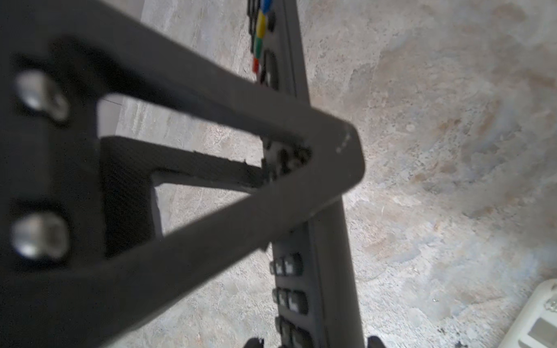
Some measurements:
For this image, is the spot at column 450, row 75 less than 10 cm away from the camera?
nope
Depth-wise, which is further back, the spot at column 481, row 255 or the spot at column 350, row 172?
the spot at column 481, row 255
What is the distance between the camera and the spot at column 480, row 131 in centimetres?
around 14.7 cm
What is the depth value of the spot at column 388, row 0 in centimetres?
around 19.5 cm
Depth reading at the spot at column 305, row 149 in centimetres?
around 7.1 cm
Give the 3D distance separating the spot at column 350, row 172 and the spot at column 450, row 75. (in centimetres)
around 13.7 cm
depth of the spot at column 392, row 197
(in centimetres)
around 17.5 cm
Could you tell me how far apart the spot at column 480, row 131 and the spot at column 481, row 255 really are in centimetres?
around 6.6 cm
